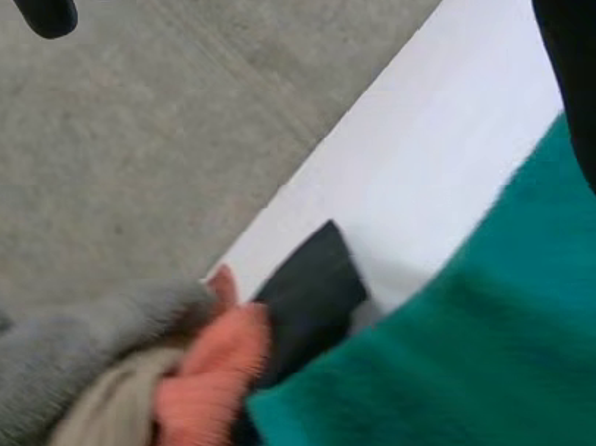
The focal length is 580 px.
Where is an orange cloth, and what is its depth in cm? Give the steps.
Location: (197, 402)
Edge pixels: (160, 383), (239, 406)
Size in pixels = √((239 - 160)² + (406 - 383)²) = 82 px
Actual size ≈ 4.0 cm
Distance = focal length × actual size / size in pixels = 580 × 4.0 / 82 = 28.3 cm
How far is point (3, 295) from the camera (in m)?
0.546
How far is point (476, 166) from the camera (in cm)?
34.8
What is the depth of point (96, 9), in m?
0.564
